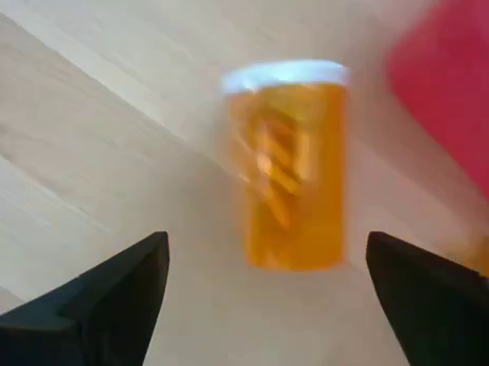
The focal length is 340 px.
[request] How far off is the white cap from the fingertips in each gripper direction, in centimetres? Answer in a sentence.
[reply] In the end effector's own frame, reaching the white cap takes a move of 0.7 cm to the right, 5.3 cm up and 1.3 cm forward.
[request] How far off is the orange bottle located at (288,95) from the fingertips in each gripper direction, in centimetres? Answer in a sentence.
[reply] In the end effector's own frame, reaching the orange bottle located at (288,95) takes a move of 0.3 cm to the right, 4.6 cm up and 1.4 cm forward.
